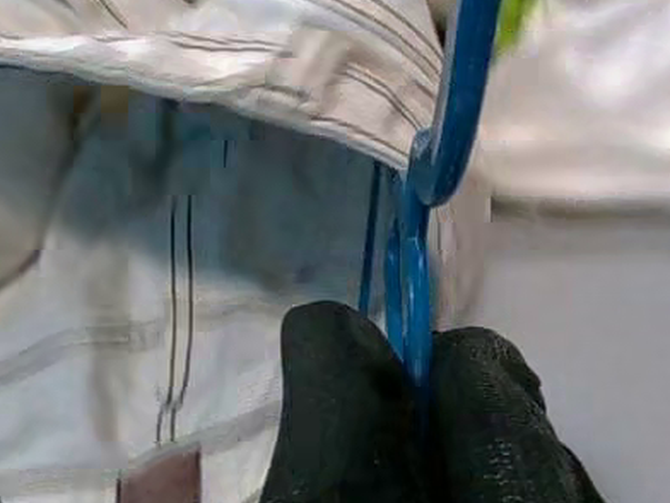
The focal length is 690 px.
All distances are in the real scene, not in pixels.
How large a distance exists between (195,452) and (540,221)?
0.140 metres

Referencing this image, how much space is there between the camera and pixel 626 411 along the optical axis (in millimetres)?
181

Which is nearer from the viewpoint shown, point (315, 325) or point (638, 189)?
point (315, 325)

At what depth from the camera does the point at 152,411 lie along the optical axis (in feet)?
0.827

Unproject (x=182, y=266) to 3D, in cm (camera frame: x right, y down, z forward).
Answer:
(-6.3, 0.6, 28.4)

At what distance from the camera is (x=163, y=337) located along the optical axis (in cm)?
27.0

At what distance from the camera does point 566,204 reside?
8.58 inches

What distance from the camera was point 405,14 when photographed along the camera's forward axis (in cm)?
18.2

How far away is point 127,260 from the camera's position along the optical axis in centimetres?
29.4

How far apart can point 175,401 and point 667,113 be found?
191mm

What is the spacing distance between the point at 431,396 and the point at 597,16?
201 mm

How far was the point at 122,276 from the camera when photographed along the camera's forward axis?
11.48 inches

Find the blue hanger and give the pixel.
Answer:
(460, 113)

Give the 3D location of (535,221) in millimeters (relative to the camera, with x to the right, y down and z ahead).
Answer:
(67, -10, 230)

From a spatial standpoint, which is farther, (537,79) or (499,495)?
(537,79)

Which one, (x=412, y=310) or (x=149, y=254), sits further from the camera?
(x=149, y=254)

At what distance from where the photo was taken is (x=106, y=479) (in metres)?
0.243

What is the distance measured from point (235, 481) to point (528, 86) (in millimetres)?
164
